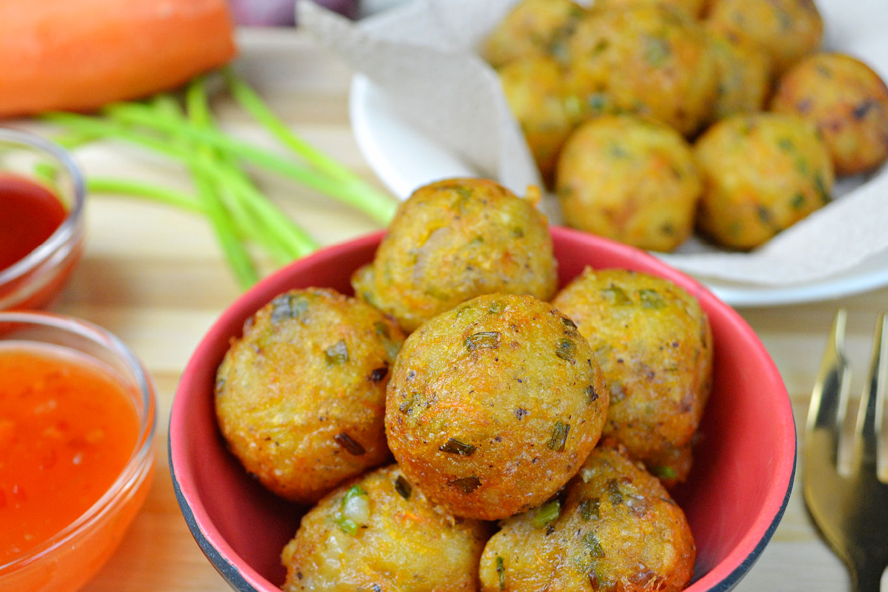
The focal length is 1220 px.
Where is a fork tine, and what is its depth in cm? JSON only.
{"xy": [872, 398], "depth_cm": 27.8}
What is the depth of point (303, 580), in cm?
21.8
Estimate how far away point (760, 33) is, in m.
0.37
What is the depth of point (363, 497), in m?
0.22
